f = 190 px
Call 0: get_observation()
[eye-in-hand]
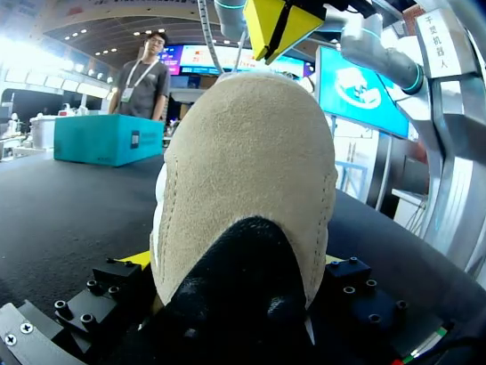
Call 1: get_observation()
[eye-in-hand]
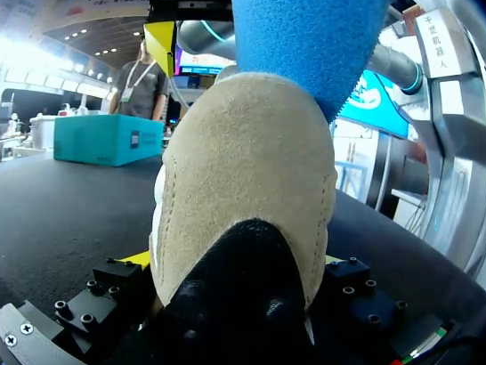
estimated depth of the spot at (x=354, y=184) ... 100 inches.
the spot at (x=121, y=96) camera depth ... 44 inches.
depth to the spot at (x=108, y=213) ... 7 inches.
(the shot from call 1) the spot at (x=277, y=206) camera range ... 2 inches.
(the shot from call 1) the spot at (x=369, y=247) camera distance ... 8 inches.
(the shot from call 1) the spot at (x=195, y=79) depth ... 258 inches.
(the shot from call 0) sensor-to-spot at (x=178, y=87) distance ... 257 inches.
